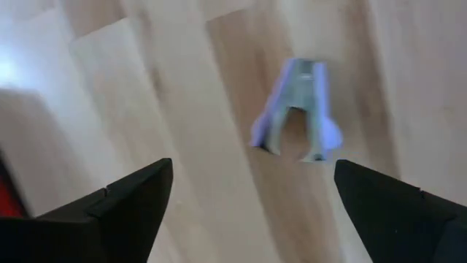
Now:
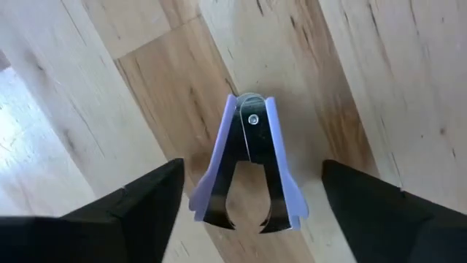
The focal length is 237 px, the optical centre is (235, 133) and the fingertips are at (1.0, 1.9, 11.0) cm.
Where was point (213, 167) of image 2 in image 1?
[270, 108]
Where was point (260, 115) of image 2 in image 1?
[311, 75]
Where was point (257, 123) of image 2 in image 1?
[308, 79]
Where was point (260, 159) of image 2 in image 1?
[306, 107]
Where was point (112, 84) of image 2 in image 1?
[199, 40]
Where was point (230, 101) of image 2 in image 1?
[289, 62]
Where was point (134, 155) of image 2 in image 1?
[204, 99]
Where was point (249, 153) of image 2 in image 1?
[298, 101]
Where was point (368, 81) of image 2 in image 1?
[391, 60]
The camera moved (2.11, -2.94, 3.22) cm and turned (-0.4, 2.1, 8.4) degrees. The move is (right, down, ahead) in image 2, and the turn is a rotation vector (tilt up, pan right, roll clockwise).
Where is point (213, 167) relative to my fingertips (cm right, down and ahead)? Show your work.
In image 1: (270, 108)
Lens distortion: small
Corrected for the turn = (270, 108) rotated by (0.4, -2.1, -8.4) degrees = (257, 102)
Shift in y = 102 - 167 = -65 px
Pixels from centre = 102 - 133 = -31 px
Depth = (focal length · move down - pixels from centre · move ahead) / shift = (237 · (-2.94) - (-31) · 3.22) / (-65) = (-696.78 - (-99.82)) / (-65) = -596.96 / (-65) = 9.2 cm
Right of the camera = (x - centre x) · depth / focal length = (213 - 235) · 9.2 / 237 = -0.9 cm
Down from the camera = (y - centre y) · depth / focal length = (167 - 133) · 9.2 / 237 = 1.3 cm
Offset = (right, down, depth) - fingertips = (-0.9, 1.3, 9.2) - (1.0, 1.9, 11.0) = (-1.9, -0.6, -1.8) cm
Between the fingers? maybe
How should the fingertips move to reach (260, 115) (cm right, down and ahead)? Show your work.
In image 1: (311, 75)
Lens distortion: small
Corrected for the turn = (311, 75) rotated by (0.4, -2.1, -8.4) degrees = (292, 64)
Shift in y = 64 - 115 = -51 px
Pixels from centre = 64 - 133 = -69 px
Depth = (focal length · move down - pixels from centre · move ahead) / shift = (237 · (-2.94) - (-69) · 3.22) / (-51) = (-696.78 - (-222.18)) / (-51) = -474.6 / (-51) = 9.3 cm
Right of the camera = (x - centre x) · depth / focal length = (260 - 235) · 9.3 / 237 = 1.0 cm
Down from the camera = (y - centre y) · depth / focal length = (115 - 133) · 9.3 / 237 = -0.7 cm
Offset = (right, down, depth) - fingertips = (1.0, -0.7, 9.3) - (1.0, 1.9, 11.0) = (0.0, -2.6, -1.7) cm
Between the fingers? no
